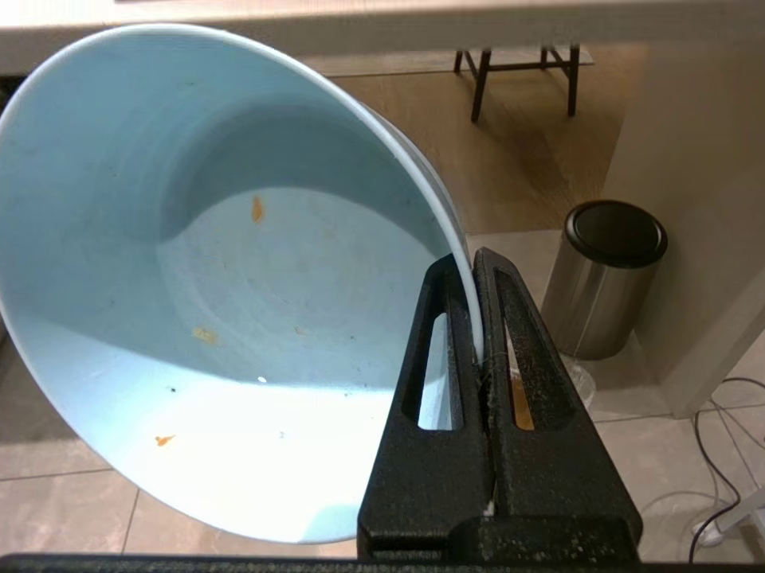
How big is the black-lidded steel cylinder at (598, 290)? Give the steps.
Actual size ~ 36.0 cm
Edge pixels: (579, 357), (625, 203)
Size in pixels = sqrt((625 - 579)**2 + (357 - 203)**2) = 161 px
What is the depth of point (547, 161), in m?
1.787
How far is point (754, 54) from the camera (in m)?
0.784
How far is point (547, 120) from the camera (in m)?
1.975
